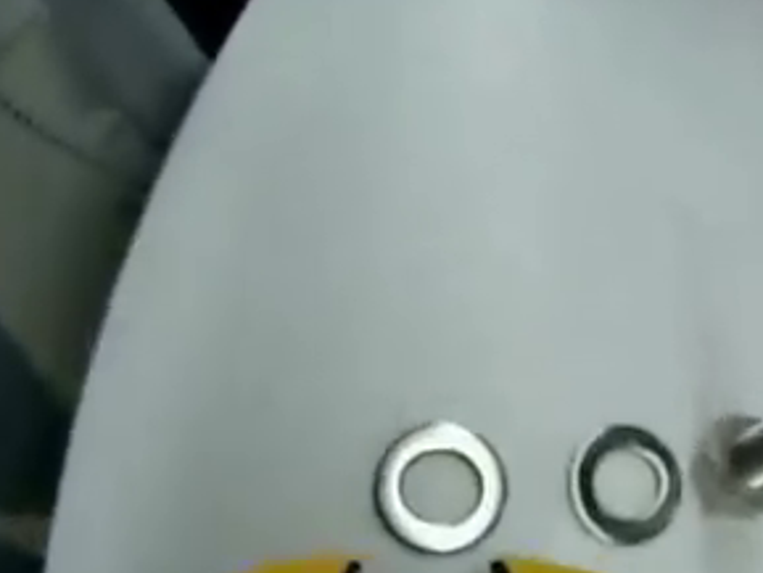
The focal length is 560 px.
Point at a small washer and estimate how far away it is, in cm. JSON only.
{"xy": [429, 537], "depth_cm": 13.9}
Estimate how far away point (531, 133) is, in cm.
21.9
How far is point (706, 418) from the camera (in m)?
0.16
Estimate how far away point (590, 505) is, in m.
0.14
